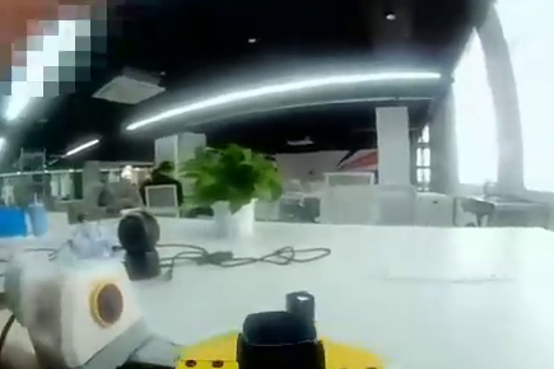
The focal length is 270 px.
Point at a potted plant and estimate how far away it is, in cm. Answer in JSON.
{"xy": [232, 176], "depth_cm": 83.7}
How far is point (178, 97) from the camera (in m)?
4.010
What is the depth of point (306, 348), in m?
0.092
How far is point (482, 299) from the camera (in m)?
0.334
